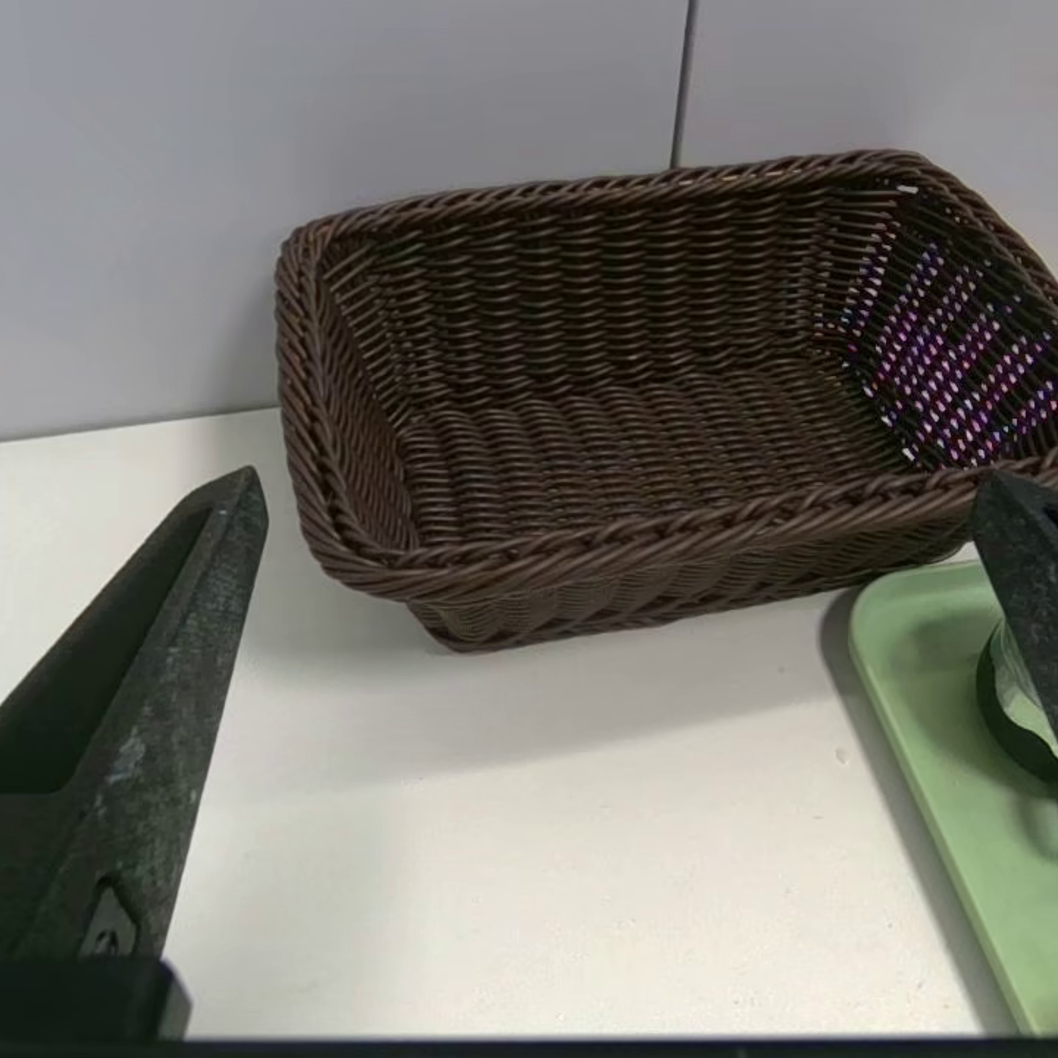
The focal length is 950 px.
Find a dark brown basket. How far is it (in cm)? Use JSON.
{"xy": [663, 387], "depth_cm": 46.6}
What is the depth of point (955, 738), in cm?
35.2
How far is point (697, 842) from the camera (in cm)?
33.2
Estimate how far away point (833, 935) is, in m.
0.311
